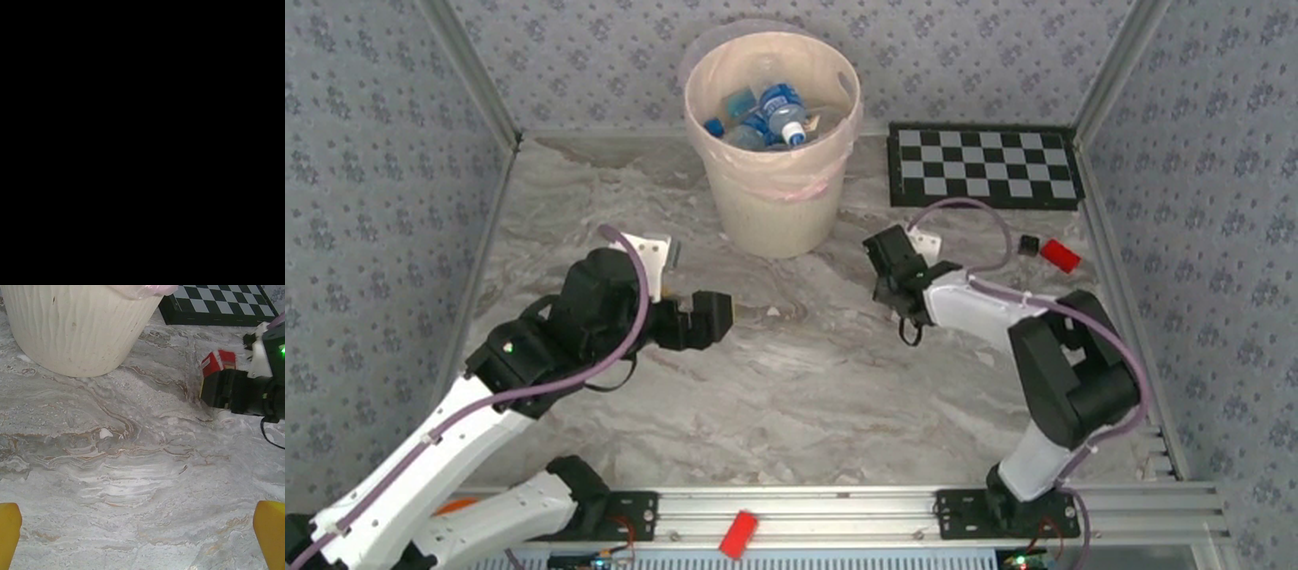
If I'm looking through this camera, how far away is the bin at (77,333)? 299 mm.
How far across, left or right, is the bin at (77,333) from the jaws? Left: 76 mm.
